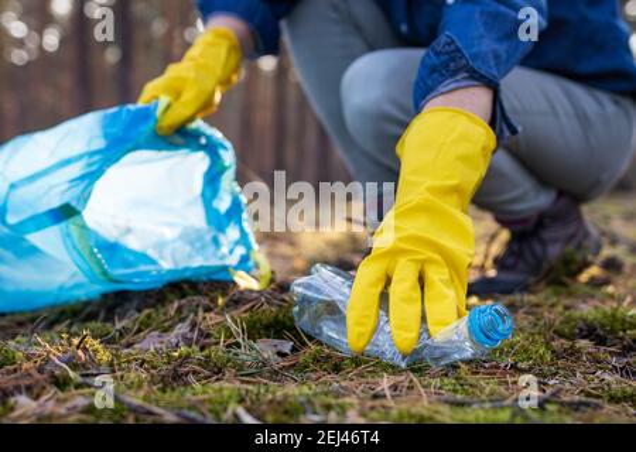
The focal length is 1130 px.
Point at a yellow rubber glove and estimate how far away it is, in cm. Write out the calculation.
Pixel: (426, 230)
Edges: (395, 343), (462, 112)
Span in the image = sqrt((462 - 395)^2 + (343 - 112)^2) = 241 px
Physical span: about 24.1 cm
Distance = focal length * physical span / span in the image = 1130 * 24.1 / 241 = 113.0 cm
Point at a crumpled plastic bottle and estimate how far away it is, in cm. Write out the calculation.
Pixel: (433, 352)
Edges: (297, 304), (498, 343)
Span in the image = sqrt((498 - 297)^2 + (343 - 304)^2) = 205 px
Physical span: about 20.2 cm
Distance = focal length * physical span / span in the image = 1130 * 20.2 / 205 = 111.3 cm
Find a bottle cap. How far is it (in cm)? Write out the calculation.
Pixel: (489, 325)
Edges: (468, 328), (512, 322)
Span in the image = sqrt((512 - 468)^2 + (328 - 322)^2) = 44 px
Physical span: about 4.0 cm
Distance = focal length * physical span / span in the image = 1130 * 4.0 / 44 = 102.7 cm
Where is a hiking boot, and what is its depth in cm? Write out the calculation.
Pixel: (542, 250)
Edges: (469, 294), (587, 222)
Span in the image = sqrt((587 - 469)^2 + (294 - 222)^2) = 138 px
Physical span: about 20.6 cm
Distance = focal length * physical span / span in the image = 1130 * 20.6 / 138 = 168.7 cm
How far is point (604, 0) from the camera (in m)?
1.563
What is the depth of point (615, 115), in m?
1.607
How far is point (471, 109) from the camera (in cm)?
118.4
